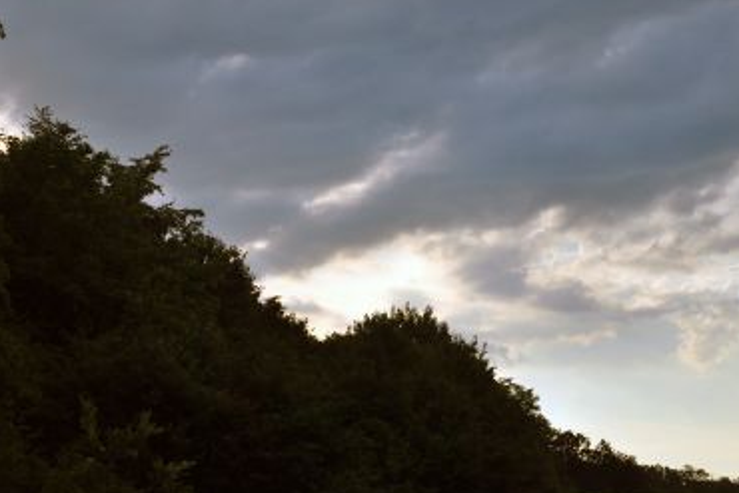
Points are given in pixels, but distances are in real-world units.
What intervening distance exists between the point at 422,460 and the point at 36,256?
1154cm

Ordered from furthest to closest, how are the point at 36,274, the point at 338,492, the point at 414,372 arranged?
the point at 414,372
the point at 36,274
the point at 338,492

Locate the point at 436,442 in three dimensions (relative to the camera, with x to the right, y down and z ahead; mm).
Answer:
(1819, 5314, 31501)

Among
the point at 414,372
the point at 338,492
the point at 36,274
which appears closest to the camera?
the point at 338,492

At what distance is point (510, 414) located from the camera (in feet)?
135

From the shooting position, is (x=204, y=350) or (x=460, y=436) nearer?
(x=204, y=350)

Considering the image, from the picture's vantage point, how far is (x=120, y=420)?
948 inches

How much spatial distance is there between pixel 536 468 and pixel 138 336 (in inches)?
602

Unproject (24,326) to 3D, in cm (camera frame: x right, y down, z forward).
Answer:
(-835, 194, 2873)

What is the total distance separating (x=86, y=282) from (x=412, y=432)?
9669mm

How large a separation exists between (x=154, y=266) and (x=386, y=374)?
393 inches

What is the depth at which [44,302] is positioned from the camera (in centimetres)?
3077

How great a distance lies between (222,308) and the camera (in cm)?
5262

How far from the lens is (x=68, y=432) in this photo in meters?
23.4

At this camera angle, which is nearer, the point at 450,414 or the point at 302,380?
the point at 302,380

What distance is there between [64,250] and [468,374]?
15.9 metres

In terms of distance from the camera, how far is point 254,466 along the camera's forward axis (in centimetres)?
2463

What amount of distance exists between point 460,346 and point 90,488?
1246 inches

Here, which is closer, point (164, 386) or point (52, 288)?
point (164, 386)

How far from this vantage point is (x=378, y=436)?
3037cm

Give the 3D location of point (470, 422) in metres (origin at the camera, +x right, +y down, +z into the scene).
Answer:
(2.96, 5.16, 34.04)

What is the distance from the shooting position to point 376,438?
30371mm

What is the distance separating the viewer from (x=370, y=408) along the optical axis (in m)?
31.4
